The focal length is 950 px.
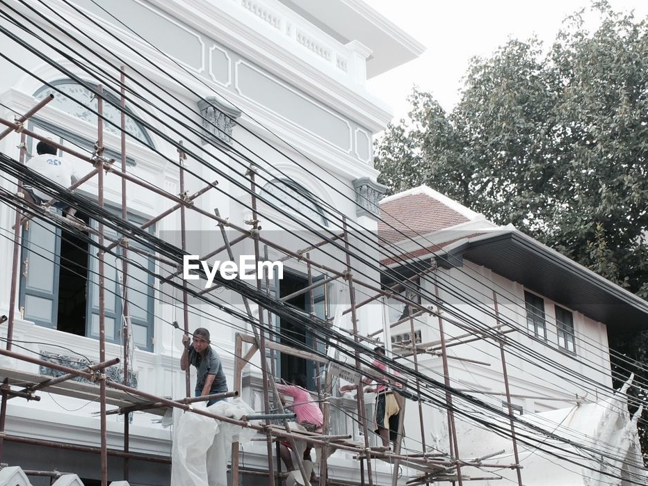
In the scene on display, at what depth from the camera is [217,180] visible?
1238 cm

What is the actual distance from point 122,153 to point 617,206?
1616cm

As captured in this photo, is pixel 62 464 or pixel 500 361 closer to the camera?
pixel 62 464

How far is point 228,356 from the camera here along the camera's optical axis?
1154 centimetres

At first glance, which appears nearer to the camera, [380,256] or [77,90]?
[77,90]

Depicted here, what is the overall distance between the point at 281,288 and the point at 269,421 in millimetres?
4760

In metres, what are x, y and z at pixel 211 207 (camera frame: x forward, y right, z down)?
(12.14, -1.44, -0.46)

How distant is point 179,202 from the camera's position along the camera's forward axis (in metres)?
9.73

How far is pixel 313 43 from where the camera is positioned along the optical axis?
586 inches

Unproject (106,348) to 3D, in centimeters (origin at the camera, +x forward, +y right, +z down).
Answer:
(996, -231, 112)

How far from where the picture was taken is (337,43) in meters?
15.3

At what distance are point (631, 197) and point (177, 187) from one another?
14.5m

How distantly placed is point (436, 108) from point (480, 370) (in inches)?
522

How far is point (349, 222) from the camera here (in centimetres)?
1406

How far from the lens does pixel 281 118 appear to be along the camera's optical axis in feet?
43.8

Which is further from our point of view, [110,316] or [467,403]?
[467,403]

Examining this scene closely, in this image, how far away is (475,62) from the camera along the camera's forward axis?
28.5m

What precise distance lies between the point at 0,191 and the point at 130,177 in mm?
1413

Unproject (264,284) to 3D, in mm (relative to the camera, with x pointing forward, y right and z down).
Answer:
(12603, -793, 556)

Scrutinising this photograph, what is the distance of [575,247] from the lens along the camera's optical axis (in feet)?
81.4

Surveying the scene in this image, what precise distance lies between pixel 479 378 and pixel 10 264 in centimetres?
950

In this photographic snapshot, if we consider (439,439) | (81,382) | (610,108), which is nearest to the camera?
(81,382)

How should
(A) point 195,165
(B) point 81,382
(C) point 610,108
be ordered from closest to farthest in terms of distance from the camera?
(B) point 81,382
(A) point 195,165
(C) point 610,108
